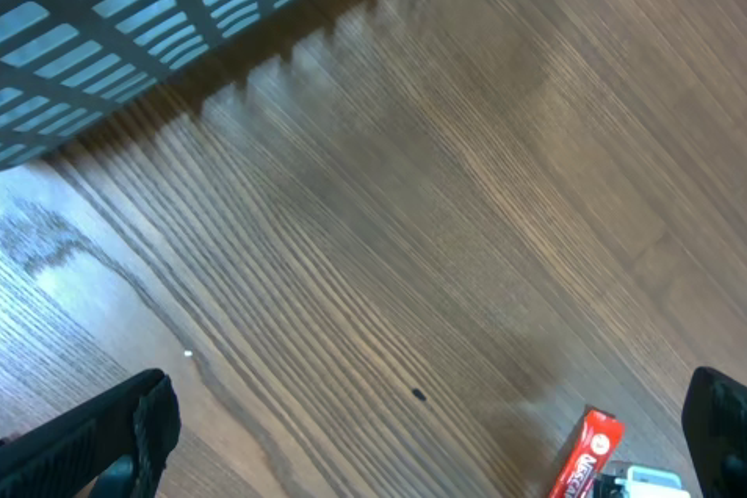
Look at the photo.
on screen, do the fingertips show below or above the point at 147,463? Above.
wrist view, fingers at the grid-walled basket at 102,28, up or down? Up.
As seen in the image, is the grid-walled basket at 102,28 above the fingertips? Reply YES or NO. YES.
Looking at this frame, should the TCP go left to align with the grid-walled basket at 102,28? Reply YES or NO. YES.
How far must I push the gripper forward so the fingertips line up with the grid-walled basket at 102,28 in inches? 5.6in.
